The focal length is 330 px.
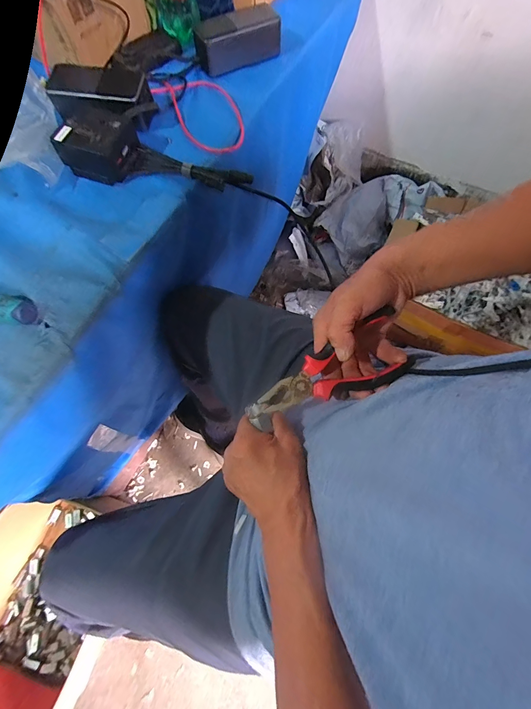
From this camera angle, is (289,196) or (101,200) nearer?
(101,200)

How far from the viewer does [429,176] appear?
906mm

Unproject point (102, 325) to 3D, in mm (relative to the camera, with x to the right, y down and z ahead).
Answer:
(-197, -35, 404)

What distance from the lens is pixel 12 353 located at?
1.165 ft

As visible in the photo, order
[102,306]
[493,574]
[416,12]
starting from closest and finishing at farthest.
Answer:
[493,574], [102,306], [416,12]

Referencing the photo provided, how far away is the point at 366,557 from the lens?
0.231 m

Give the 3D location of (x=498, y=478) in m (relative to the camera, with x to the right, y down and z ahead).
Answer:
(0.129, 0.069, 0.184)

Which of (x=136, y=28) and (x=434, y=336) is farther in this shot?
(x=434, y=336)

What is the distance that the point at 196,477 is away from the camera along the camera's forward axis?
2.995ft

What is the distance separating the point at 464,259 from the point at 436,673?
0.992ft

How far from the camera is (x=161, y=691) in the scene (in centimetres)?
76.7

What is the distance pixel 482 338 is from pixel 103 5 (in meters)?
0.906

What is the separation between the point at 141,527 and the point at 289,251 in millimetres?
791

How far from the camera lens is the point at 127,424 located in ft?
2.090

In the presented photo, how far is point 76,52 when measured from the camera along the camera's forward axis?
49.1cm

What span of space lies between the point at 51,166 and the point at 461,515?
0.555 metres

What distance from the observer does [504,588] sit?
16.1cm

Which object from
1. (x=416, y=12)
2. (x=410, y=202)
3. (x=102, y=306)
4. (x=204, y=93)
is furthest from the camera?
(x=410, y=202)

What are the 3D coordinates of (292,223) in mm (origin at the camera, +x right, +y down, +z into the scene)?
(75, -362, 923)

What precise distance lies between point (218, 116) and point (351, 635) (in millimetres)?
615

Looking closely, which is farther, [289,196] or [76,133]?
[289,196]

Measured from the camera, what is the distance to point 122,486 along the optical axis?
0.884 m
